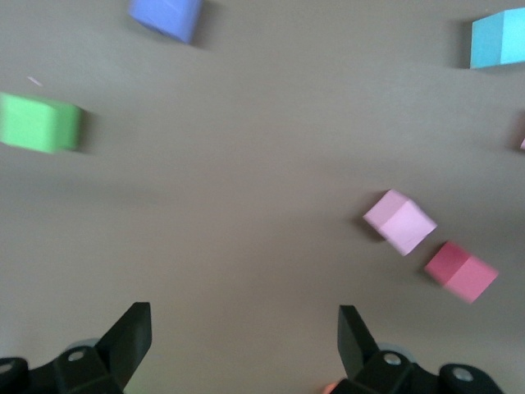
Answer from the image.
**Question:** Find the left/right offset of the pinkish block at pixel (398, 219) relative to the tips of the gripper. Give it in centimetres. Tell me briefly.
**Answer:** Best guess: 19.9 centimeters to the right.

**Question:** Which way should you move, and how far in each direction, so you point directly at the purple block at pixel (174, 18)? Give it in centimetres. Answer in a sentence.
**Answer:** Shift 9.7 centimeters to the left and 25.8 centimeters up.

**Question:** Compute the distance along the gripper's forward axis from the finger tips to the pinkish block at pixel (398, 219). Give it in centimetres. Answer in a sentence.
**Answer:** That'd be 28.9 centimeters.

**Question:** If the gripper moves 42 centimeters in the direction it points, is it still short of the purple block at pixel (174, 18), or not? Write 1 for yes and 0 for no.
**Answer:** 0

